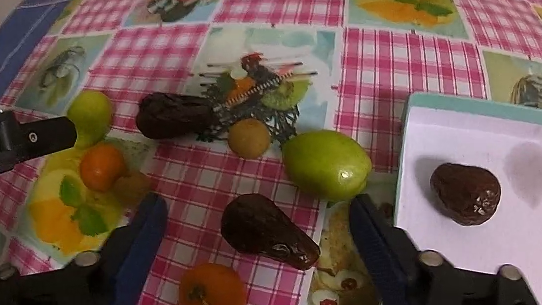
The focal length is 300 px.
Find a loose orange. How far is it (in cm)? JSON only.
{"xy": [211, 293], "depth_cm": 12.9}
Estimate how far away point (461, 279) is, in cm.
5.9
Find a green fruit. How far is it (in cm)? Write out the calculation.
Location: (327, 165)
Edge pixels: (314, 196), (335, 131)
Apparent span = sqrt((335 - 314)**2 + (196 - 131)**2) = 68 px
Real span ~ 3.7 cm
Depth = focal length * real span / apparent span = 300 * 3.7 / 68 = 16.3 cm
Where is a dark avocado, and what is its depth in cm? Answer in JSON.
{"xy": [267, 232], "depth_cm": 14.6}
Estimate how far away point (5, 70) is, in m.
0.352
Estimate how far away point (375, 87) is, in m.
0.212
